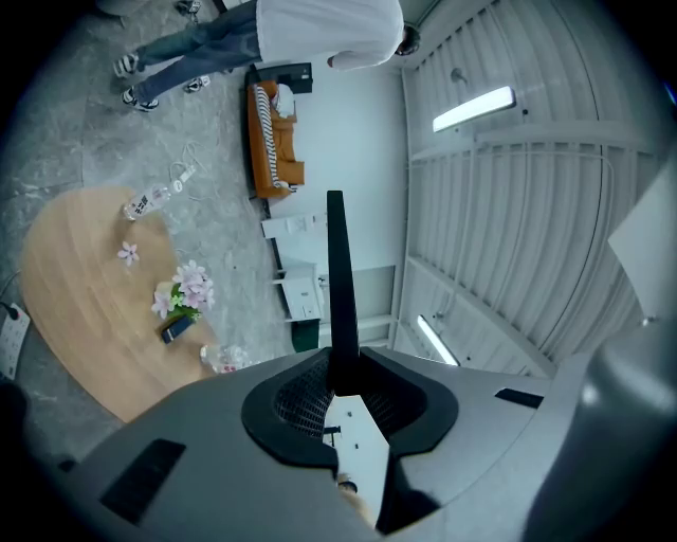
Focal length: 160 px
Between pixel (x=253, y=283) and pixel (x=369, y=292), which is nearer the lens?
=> Pixel (x=253, y=283), it seems.
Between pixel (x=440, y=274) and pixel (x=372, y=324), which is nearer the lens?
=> Pixel (x=440, y=274), it seems.
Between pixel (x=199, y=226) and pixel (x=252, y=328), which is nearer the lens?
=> Pixel (x=199, y=226), it seems.
